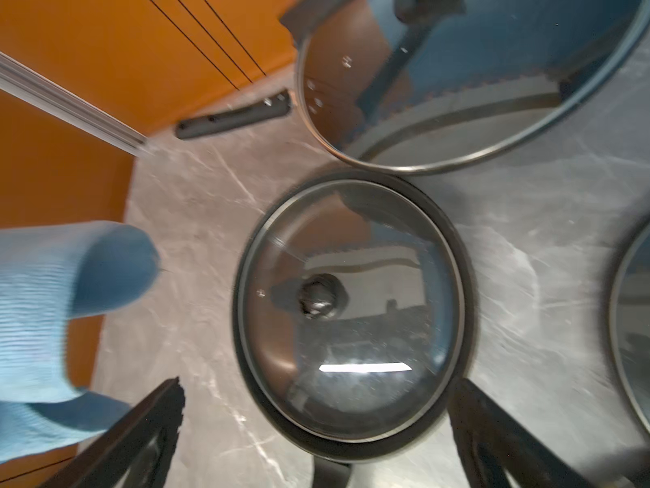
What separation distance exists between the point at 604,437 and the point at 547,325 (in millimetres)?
78

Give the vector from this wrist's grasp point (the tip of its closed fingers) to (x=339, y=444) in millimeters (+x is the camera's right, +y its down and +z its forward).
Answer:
(16, 131, 171)

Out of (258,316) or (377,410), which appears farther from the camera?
(258,316)

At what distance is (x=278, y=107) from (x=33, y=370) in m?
0.312

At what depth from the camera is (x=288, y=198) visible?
14.10 inches

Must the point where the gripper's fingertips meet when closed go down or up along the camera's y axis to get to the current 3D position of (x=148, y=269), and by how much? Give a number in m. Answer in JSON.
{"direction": "up", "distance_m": 0.030}

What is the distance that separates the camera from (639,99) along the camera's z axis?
0.822 ft

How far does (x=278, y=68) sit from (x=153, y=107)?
31.7 centimetres

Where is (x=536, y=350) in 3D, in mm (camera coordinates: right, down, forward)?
(181, 85, 244)

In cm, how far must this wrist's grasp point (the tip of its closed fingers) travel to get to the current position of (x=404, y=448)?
19.1

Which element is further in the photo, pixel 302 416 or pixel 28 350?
pixel 302 416

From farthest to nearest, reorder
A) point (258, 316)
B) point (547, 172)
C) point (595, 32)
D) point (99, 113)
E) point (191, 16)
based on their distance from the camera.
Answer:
point (99, 113), point (191, 16), point (258, 316), point (547, 172), point (595, 32)

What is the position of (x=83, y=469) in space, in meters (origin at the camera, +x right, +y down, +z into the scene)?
(-0.054, 0.047, 0.060)

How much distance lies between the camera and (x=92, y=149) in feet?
2.001

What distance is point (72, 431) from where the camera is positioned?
15.4cm

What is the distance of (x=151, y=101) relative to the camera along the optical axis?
58.3 cm

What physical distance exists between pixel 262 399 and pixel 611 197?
381 mm

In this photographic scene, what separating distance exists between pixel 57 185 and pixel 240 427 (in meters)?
0.590

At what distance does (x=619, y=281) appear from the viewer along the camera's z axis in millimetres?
219

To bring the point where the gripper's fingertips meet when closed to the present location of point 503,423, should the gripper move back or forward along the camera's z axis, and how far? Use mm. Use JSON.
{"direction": "back", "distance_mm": 22}

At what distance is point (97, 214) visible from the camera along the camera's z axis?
0.606 meters

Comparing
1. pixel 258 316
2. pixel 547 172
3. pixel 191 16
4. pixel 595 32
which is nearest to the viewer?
pixel 595 32

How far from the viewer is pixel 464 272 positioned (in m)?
0.248

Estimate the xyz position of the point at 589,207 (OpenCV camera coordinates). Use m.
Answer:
(0.233, -0.031, 0.250)

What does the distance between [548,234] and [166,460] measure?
316mm

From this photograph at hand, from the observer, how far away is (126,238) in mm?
194

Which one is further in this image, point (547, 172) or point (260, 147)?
point (260, 147)
